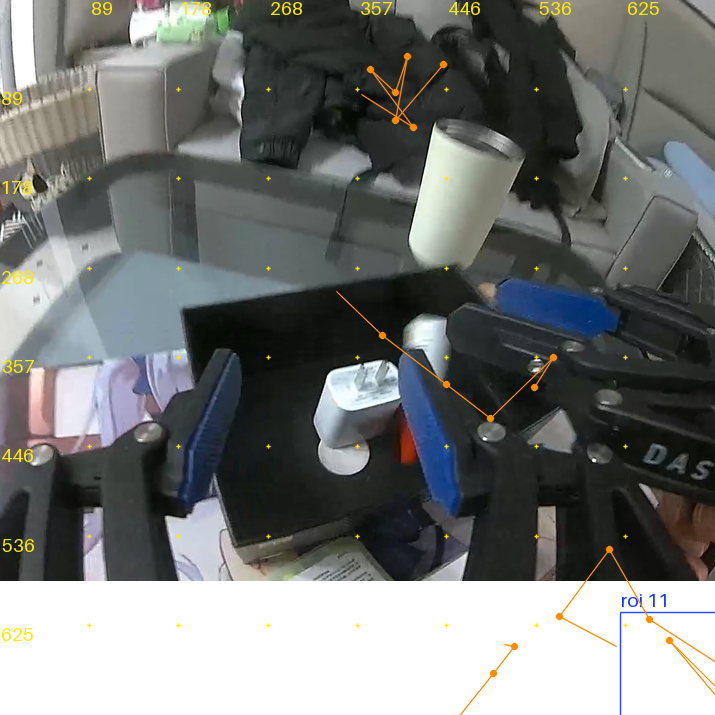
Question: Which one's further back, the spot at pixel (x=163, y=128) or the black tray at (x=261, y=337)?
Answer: Seen from the camera, of the spot at pixel (x=163, y=128) and the black tray at (x=261, y=337) the further one is the spot at pixel (x=163, y=128).

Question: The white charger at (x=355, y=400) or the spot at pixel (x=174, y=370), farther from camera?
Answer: Comparing how far the white charger at (x=355, y=400) and the spot at pixel (x=174, y=370) are from the camera, the farther is the spot at pixel (x=174, y=370).

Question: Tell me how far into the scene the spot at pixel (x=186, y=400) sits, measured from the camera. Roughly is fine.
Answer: The spot at pixel (x=186, y=400) has a depth from the camera of 9 centimetres.

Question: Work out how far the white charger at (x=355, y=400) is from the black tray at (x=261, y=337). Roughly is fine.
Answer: The estimated distance from the black tray at (x=261, y=337) to the white charger at (x=355, y=400) is 6 centimetres.

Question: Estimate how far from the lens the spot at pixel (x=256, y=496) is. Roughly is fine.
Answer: Relative to the camera, the spot at pixel (x=256, y=496) sits at a depth of 18 centimetres.

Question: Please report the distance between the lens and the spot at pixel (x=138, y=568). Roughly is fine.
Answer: The camera sees the spot at pixel (x=138, y=568) at a depth of 4 centimetres.

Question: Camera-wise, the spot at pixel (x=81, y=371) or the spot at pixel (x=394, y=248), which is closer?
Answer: Comparing how far the spot at pixel (x=81, y=371) and the spot at pixel (x=394, y=248) are from the camera, the nearer is the spot at pixel (x=81, y=371).

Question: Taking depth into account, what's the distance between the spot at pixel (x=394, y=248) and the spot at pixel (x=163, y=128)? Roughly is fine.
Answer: In the real scene, the spot at pixel (x=394, y=248) and the spot at pixel (x=163, y=128) are separated by 55 centimetres, point to point.

